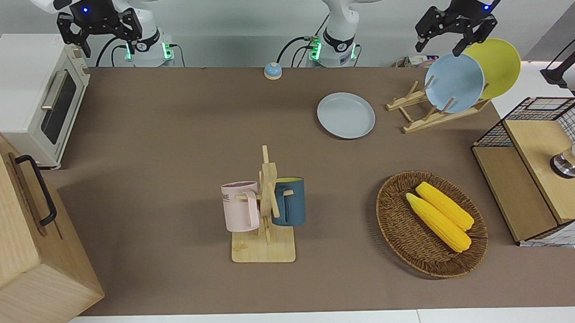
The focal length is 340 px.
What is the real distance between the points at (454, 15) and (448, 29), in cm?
3.0
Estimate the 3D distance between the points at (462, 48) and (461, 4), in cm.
13.5
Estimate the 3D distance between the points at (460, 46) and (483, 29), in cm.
5.5
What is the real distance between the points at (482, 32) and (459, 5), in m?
0.111
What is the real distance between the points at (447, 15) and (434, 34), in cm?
4.6
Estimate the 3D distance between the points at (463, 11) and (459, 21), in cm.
3.9
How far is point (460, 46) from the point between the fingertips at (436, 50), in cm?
4.8
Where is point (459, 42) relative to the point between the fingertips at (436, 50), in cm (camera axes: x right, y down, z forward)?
4.5, -1.6, -1.3
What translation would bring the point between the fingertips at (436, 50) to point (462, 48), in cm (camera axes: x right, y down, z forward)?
4.7, -0.1, -2.2
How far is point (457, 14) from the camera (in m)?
0.682
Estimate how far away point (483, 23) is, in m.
0.721
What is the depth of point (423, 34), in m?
0.738
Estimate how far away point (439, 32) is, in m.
0.726
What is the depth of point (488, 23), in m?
0.713
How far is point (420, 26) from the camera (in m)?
0.744
